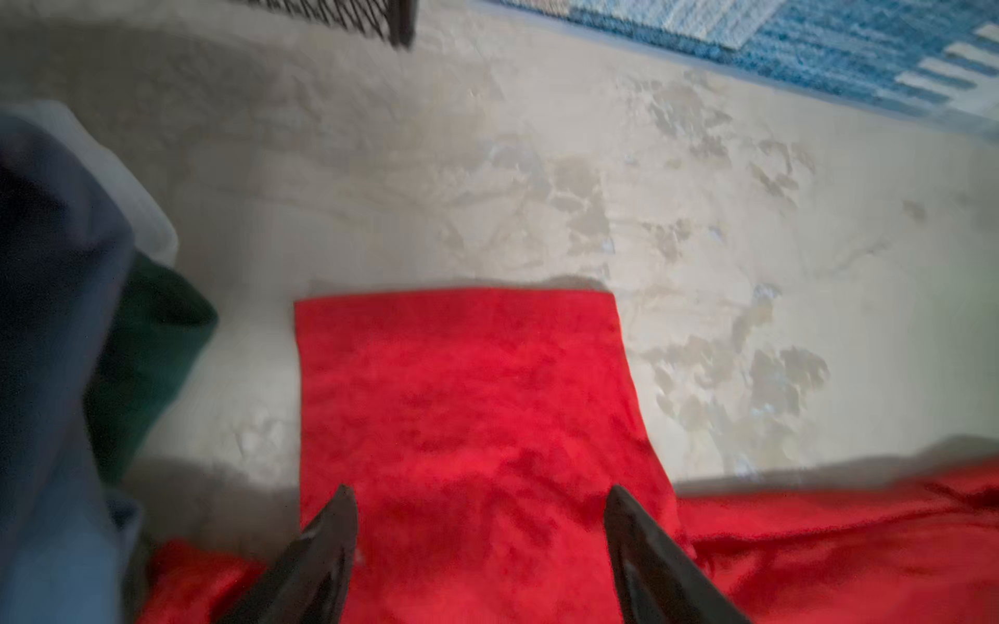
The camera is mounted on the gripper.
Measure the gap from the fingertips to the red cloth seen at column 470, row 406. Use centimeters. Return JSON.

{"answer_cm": 8.4}

